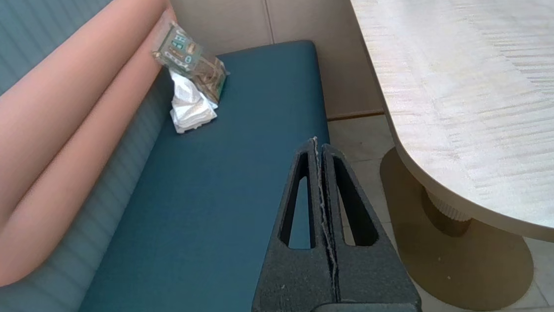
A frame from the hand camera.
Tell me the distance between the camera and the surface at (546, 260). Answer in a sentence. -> The surface at (546, 260) sits 95 centimetres from the camera.
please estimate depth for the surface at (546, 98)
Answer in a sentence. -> By my estimate, the surface at (546, 98) is 38 centimetres from the camera.
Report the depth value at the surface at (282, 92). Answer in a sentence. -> The surface at (282, 92) appears at a camera distance of 112 centimetres.
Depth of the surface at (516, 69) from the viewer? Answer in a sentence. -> The image puts the surface at (516, 69) at a depth of 44 centimetres.
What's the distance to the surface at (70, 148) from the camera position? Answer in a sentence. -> The surface at (70, 148) appears at a camera distance of 66 centimetres.
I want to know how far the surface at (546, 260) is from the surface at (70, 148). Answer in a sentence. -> Measured point to point, the surface at (546, 260) and the surface at (70, 148) are 133 centimetres apart.
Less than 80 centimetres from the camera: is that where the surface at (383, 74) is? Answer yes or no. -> Yes
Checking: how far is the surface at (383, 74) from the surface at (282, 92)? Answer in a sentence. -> The real-world distance between the surface at (383, 74) and the surface at (282, 92) is approximately 65 centimetres.
